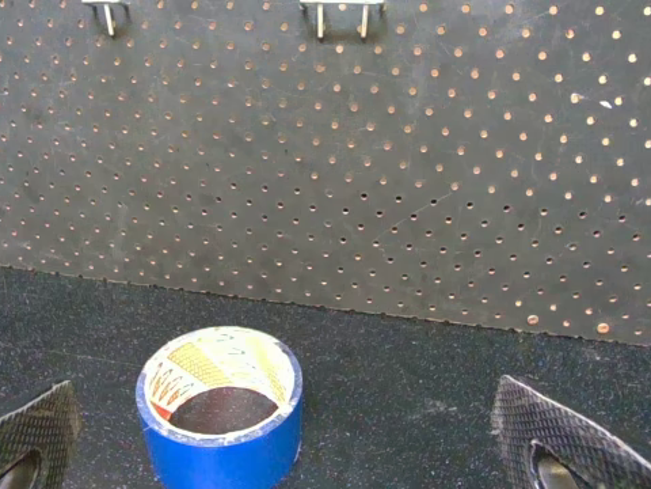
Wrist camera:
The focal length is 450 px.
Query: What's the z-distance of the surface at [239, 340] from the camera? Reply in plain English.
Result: Estimated at 281 millimetres.
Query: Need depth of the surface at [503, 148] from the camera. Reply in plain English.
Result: Maybe 318 millimetres.
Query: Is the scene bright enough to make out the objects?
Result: Yes, the scene is well lit and the objects are easy to make out.
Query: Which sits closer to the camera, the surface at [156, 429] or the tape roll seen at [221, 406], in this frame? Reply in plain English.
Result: The nearer one is the surface at [156, 429].
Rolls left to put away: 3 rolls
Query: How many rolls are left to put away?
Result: There are 3 rolls left to put away.
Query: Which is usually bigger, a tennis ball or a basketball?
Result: A basketball
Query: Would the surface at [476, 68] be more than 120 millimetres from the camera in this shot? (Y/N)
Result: Y
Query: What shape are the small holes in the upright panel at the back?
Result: Round
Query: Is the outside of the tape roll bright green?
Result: No, the outside of the tape roll is blue.
